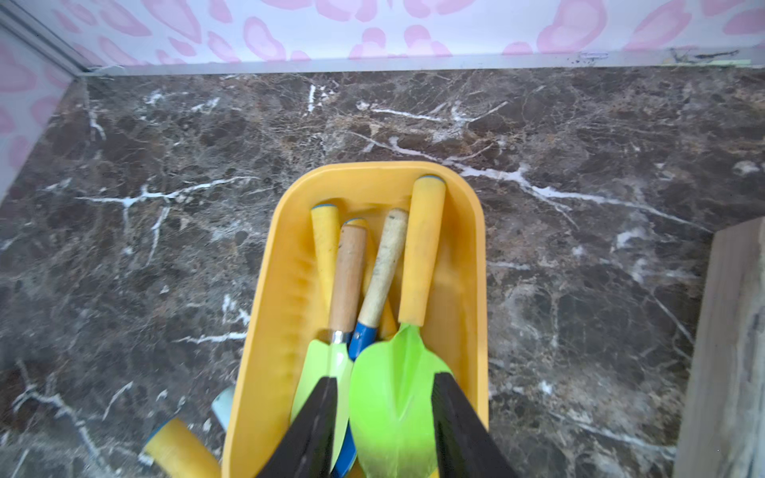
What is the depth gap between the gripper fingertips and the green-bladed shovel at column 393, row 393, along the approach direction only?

0.050m

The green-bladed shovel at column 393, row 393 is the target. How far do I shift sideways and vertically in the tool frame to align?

right by 0.008m and down by 0.071m

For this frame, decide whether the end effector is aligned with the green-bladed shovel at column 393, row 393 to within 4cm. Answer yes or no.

no

